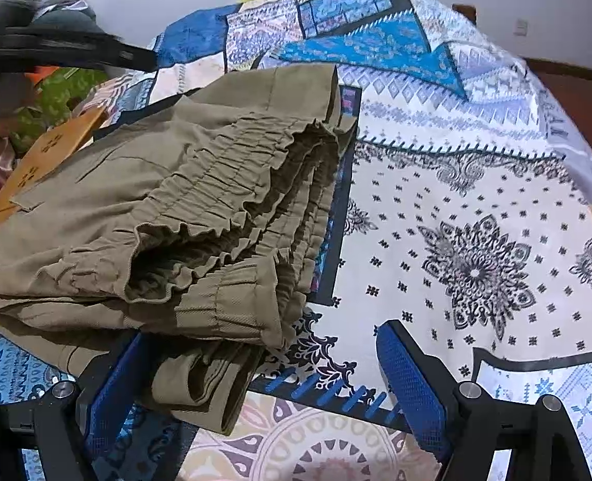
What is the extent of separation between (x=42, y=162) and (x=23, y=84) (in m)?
0.638

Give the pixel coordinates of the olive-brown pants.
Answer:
[181, 220]

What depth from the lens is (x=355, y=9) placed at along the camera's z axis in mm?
484

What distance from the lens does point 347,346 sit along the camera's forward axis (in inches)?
5.02

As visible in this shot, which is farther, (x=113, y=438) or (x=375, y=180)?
(x=375, y=180)

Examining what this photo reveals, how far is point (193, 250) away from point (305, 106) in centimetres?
15.1

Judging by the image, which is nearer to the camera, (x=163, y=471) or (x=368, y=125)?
(x=163, y=471)

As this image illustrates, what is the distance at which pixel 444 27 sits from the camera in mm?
380

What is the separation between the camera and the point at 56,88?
103.7cm

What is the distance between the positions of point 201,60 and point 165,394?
66.3cm

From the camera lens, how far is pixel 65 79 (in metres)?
1.083

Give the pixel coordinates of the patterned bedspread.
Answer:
(481, 230)

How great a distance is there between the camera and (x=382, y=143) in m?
0.301

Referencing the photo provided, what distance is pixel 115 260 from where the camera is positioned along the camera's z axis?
93 millimetres

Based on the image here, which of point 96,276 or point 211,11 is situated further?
point 211,11

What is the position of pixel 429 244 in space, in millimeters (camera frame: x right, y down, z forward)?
(92, 3, 206)

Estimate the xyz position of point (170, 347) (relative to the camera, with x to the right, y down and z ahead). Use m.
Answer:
(-0.046, 0.040, 0.108)

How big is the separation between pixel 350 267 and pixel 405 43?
441 millimetres

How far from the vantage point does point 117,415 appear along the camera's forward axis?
0.225 feet
